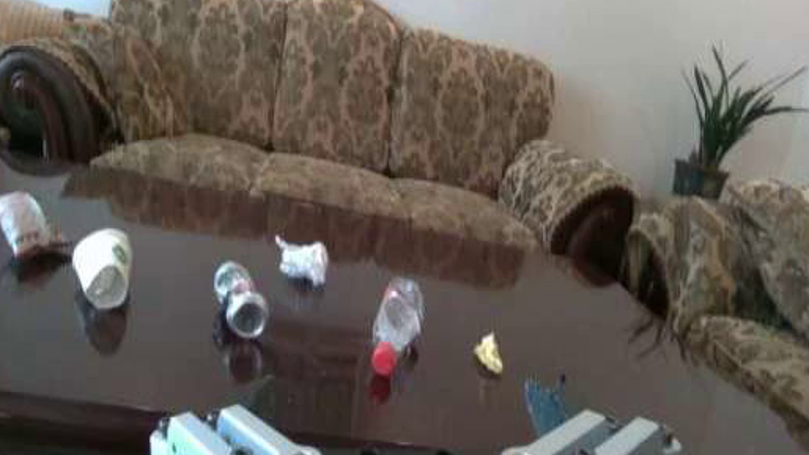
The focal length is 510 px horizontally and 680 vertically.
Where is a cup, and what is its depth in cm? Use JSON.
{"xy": [103, 255], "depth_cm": 75.1}
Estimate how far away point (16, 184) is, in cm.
112.6
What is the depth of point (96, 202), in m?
1.130
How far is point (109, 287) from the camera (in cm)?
74.7
